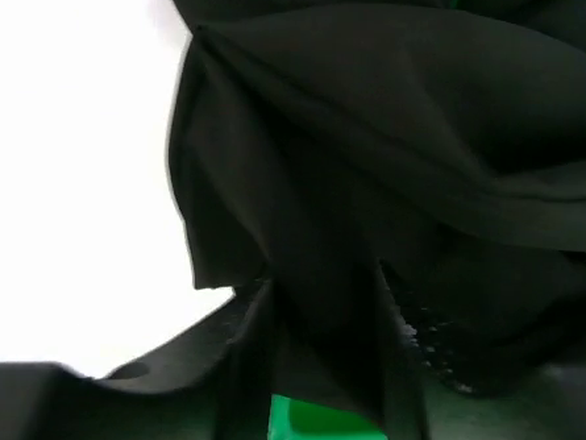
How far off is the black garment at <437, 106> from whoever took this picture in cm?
13.8cm

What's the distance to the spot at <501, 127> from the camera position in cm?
14.9cm

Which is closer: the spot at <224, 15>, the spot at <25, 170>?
the spot at <224, 15>

